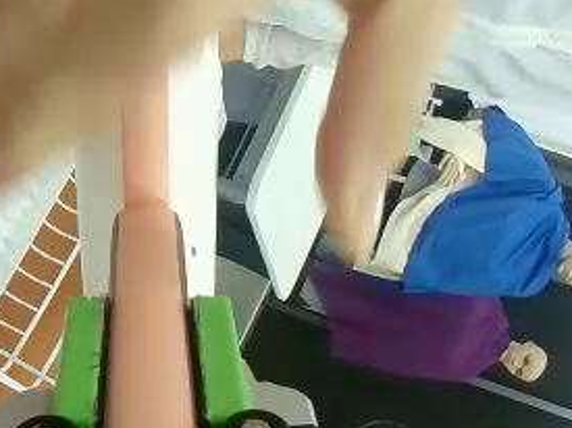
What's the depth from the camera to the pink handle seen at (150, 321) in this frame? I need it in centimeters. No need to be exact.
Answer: About 13 cm.
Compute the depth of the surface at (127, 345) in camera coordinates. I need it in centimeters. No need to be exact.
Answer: About 13 cm.
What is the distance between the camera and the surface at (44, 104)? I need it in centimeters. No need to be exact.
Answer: About 17 cm.
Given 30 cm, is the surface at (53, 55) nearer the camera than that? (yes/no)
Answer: Yes.
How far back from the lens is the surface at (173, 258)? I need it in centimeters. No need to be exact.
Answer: About 15 cm.
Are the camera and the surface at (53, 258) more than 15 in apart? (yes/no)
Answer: Yes.
